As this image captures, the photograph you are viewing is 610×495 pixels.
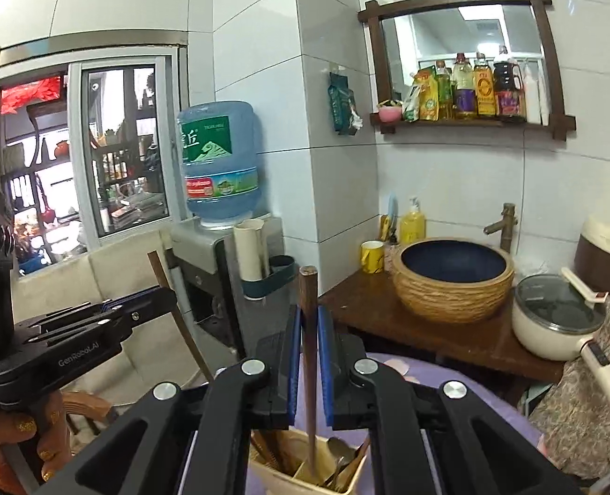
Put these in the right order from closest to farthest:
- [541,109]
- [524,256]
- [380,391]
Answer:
[380,391] < [541,109] < [524,256]

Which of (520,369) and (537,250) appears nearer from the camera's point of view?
(520,369)

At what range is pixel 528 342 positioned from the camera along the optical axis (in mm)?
501

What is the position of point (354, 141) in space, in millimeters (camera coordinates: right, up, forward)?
(177, 380, 978)

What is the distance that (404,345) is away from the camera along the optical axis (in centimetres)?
74.5

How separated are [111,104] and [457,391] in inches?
47.92

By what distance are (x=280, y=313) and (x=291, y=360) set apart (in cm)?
102.3

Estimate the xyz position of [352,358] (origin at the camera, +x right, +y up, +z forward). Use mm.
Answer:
(15, -36, 87)

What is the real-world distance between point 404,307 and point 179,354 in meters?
0.942

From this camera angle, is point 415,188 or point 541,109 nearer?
point 541,109

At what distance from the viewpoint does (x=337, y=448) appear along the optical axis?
0.882 ft

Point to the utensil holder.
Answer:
(312,484)

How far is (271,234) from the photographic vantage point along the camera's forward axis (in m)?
0.982

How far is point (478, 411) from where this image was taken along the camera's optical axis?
0.056 metres

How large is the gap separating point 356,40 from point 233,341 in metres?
1.224

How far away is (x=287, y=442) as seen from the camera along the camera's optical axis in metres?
0.323

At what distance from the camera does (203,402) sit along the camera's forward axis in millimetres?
72

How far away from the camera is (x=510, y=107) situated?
60.7 centimetres
